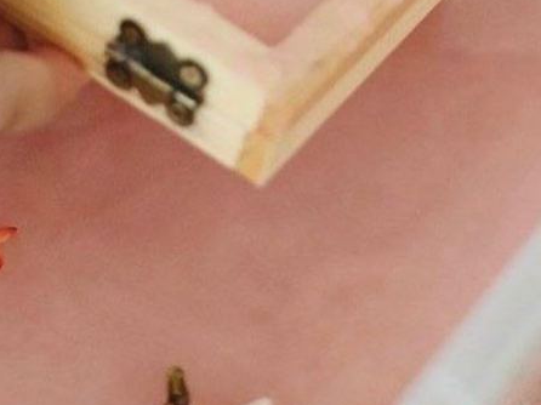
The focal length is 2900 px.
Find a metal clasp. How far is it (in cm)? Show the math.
Position in the image: (155, 73)
Endpoints: (112, 39), (199, 107)
Span in pixels = sqrt((199 - 112)^2 + (107 - 39)^2) = 110 px
Physical span ≈ 2.5 cm
Depth = focal length * physical span / span in pixels = 2900 * 2.5 / 110 = 65.9 cm
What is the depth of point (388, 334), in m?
0.718
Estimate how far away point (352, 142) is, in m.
0.766
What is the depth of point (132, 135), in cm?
75.9
